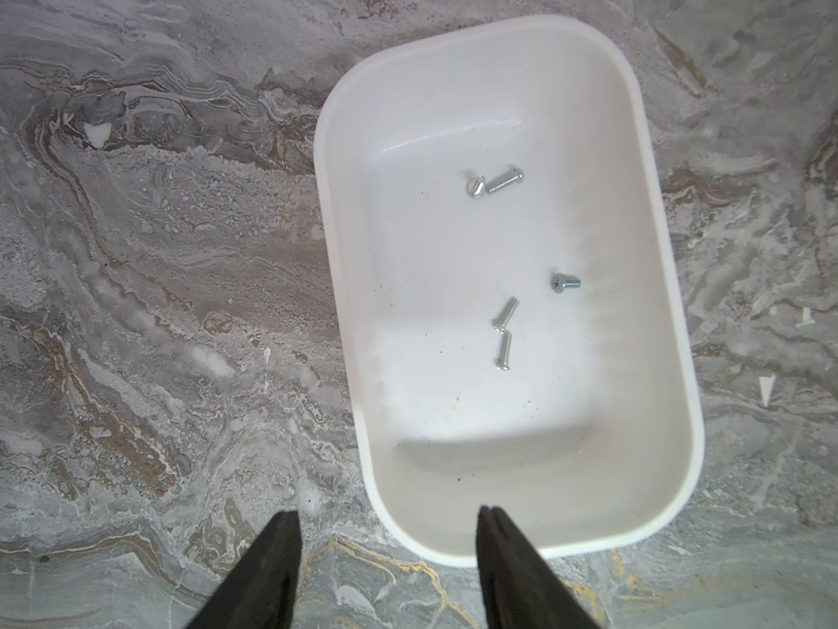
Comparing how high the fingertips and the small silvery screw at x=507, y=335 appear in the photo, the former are lower.
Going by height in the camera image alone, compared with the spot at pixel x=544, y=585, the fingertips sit higher.
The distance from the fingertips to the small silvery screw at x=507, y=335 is 6.2 inches.
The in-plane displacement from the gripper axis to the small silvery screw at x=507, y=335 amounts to 3.0 inches to the right and 0.9 inches down.
